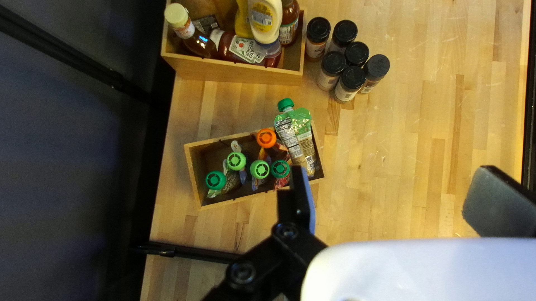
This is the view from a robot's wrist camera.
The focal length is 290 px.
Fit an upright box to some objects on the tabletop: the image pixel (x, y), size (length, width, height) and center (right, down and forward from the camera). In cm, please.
- spice jar: [353, 77], [4.2, 4.0, 11.0], [15.9, -12.7, 59.8] cm
- spice jar: [333, 63], [4.1, 4.1, 10.8], [12.4, -15.5, 60.5] cm

